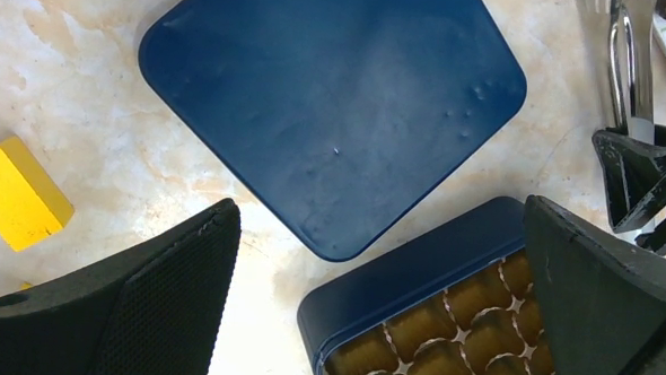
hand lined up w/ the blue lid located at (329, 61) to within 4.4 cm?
Nope.
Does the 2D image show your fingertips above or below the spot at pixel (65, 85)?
Below.
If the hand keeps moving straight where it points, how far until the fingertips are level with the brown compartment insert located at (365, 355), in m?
Roughly 0.012 m.
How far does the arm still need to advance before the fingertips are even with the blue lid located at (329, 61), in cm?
Roughly 14.2 cm.
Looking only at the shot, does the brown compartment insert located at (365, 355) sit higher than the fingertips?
Nope.
